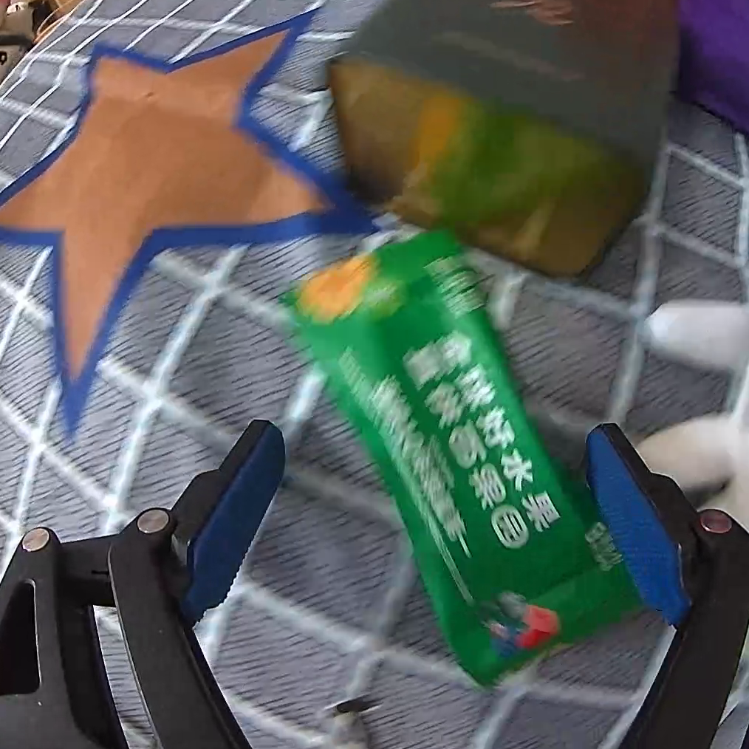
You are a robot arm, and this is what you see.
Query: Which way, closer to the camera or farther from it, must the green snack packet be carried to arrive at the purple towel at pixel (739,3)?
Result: farther
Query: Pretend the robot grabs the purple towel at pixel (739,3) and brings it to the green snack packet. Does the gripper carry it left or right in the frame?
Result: left
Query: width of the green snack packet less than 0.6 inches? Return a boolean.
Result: false
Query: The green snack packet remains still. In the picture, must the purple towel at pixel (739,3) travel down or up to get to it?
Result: down
